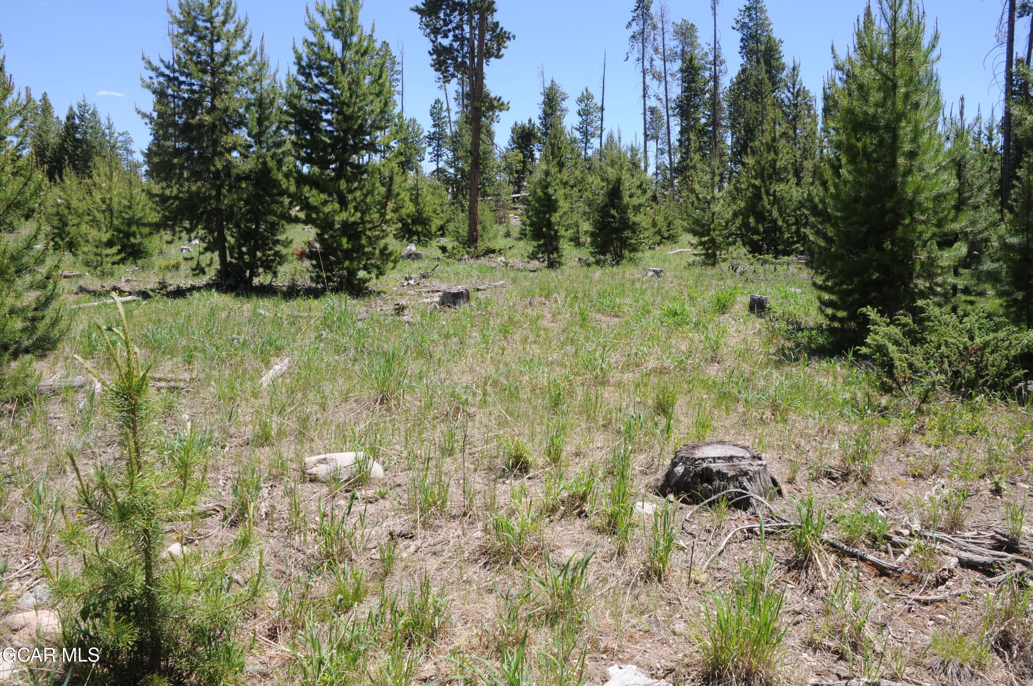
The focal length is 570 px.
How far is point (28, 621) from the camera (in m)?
2.590
